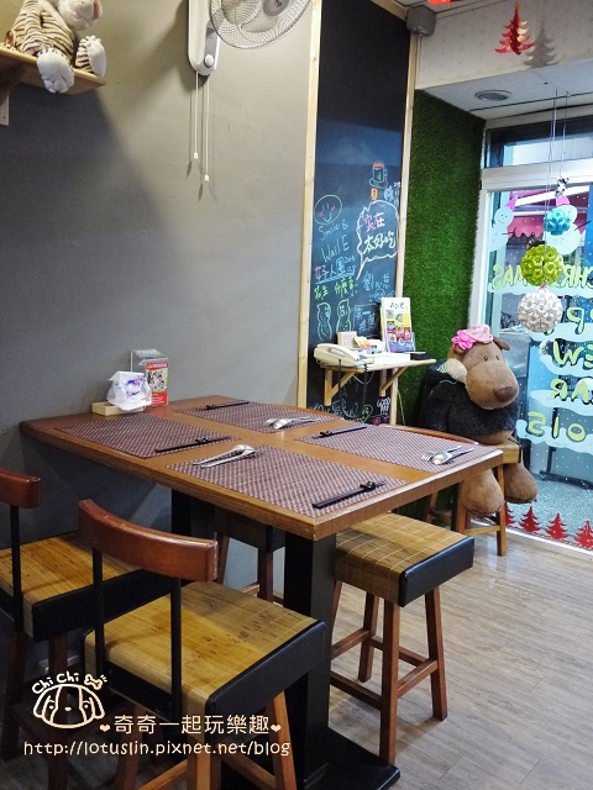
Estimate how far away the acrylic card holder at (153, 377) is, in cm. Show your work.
Edges: (152, 348), (152, 405)
Physical size ~ 19.3 cm
Apparent size = 405 - 348 = 57 px
Focal length ~ 640 px
Depth = focal length * physical size / apparent size = 640 * 19.3 / 57 = 216.7 cm
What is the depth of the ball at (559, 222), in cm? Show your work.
Edges: (544, 218), (575, 218)
Physical size ~ 15.8 cm
Apparent size = 575 - 544 = 31 px
Depth = focal length * physical size / apparent size = 640 * 15.8 / 31 = 326.2 cm
